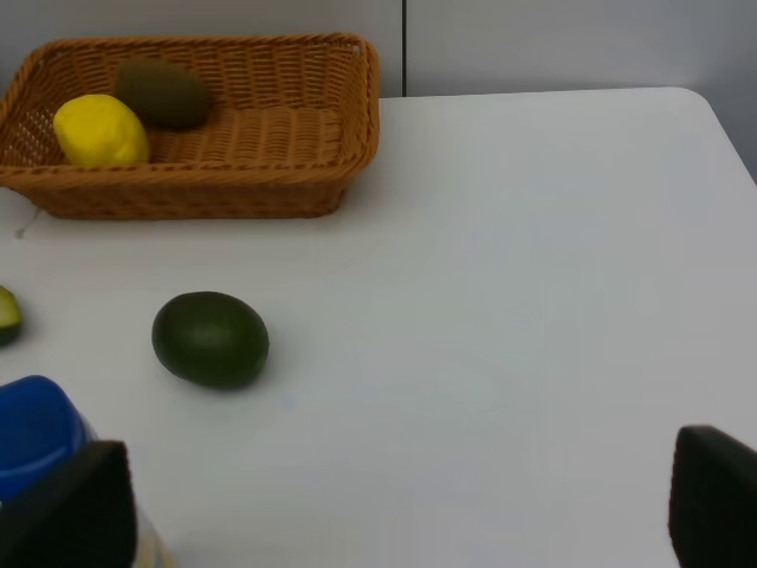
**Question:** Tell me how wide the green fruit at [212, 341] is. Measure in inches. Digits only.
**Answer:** 2.8

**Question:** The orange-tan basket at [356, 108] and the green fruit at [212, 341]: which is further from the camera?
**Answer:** orange-tan basket

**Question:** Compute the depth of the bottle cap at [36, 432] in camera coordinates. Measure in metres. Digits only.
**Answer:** 0.249

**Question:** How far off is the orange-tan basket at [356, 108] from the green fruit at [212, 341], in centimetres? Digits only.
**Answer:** 26.4

